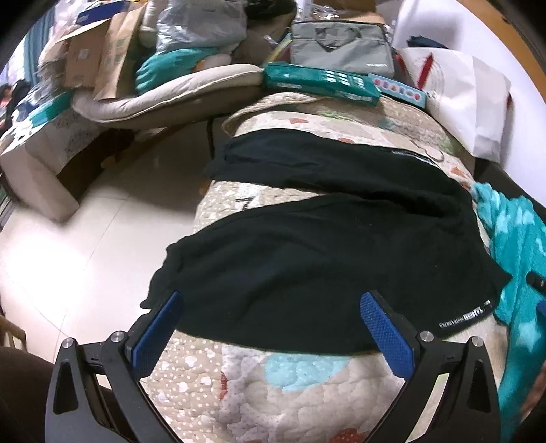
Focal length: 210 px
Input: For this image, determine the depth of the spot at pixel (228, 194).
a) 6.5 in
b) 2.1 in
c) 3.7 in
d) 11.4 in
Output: d)
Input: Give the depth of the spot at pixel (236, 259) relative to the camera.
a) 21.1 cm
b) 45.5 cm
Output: a)
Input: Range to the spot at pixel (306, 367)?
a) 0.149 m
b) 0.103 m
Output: a)
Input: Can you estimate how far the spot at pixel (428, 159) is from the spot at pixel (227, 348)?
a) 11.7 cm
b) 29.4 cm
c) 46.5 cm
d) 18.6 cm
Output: c)
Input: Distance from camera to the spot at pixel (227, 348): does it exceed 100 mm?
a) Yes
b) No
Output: a)
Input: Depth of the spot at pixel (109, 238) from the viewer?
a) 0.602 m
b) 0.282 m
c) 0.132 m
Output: a)
